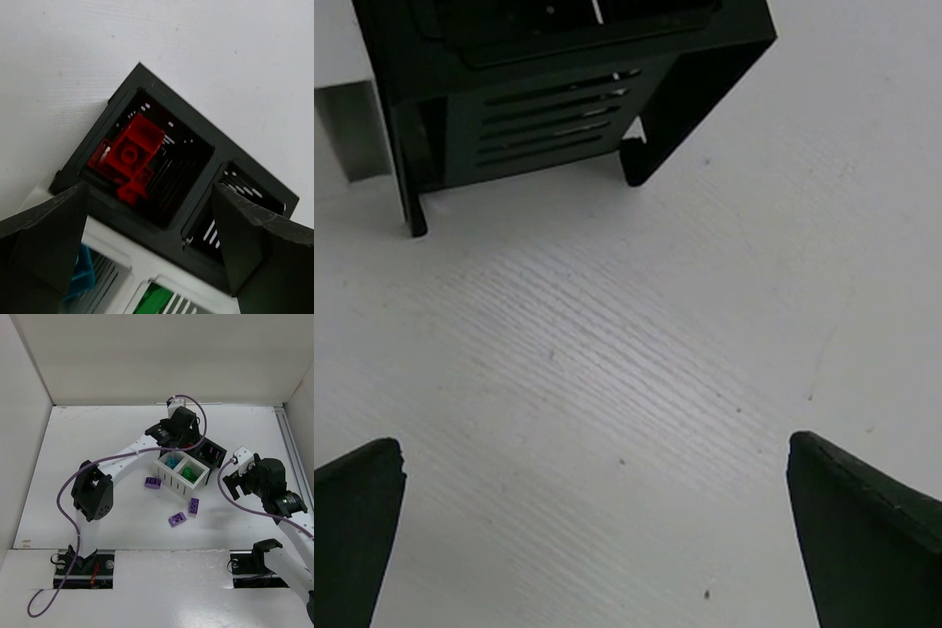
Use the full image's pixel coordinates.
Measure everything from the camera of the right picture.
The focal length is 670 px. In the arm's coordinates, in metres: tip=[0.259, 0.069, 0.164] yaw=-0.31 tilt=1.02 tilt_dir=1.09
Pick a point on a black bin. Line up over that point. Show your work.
Black bin: at (562, 56)
Where the gripper would land: (517, 450)
Error right in the picture: about -0.005 m (as if seen from straight overhead; perspective puts the point's pixel right of the landing spot)
Error up in the picture: about 0.099 m
Picture right, in the arm's axes = (cos(yaw), sin(yaw)) = (cos(-0.31), sin(-0.31)) = (0.952, -0.305)
Picture up, in the arm's axes = (-sin(yaw), cos(yaw)) = (0.305, 0.952)
Move = error right * picture right + error up * picture up = -0.005 * (0.952, -0.305) + 0.099 * (0.305, 0.952) = (0.025, 0.096) m
Target = tip + move = (0.259, 0.069) + (0.025, 0.096) = (0.284, 0.165) m
Length of the move = sqrt(0.025^2 + 0.096^2) = 0.099 m
Lined up before moving (within 0.02 m)? 0.099 >= 0.02, so no
